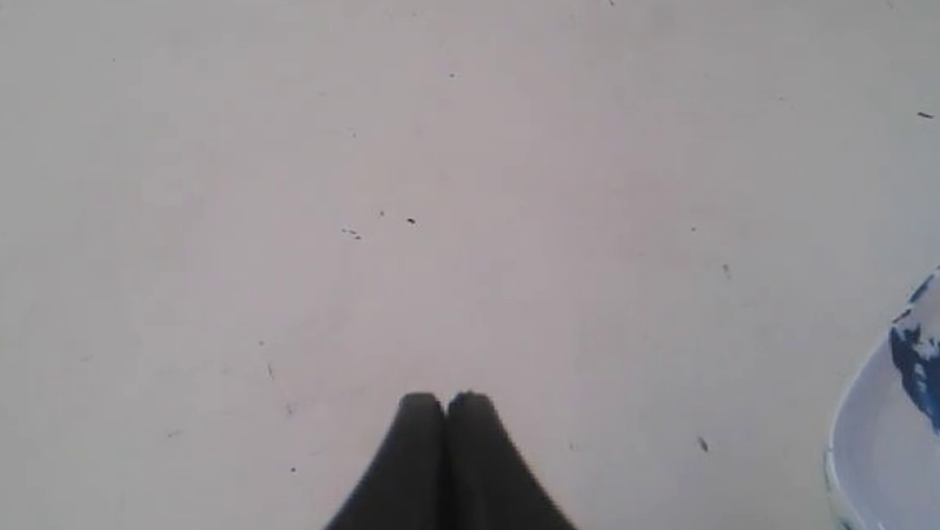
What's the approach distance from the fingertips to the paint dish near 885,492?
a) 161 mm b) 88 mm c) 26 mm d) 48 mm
b
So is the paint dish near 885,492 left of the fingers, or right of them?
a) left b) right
b
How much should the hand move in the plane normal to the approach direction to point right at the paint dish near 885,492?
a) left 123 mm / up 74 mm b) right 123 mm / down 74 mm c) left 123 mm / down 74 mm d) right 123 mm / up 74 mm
b
